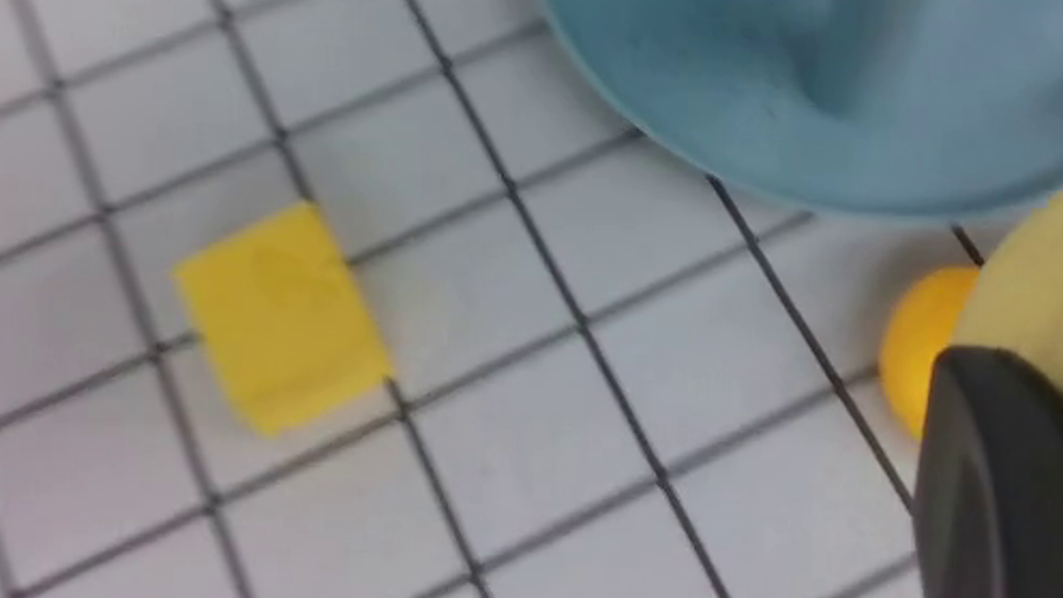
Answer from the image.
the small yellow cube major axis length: 5.0cm
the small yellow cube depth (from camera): 28.8cm
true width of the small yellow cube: 3.5cm
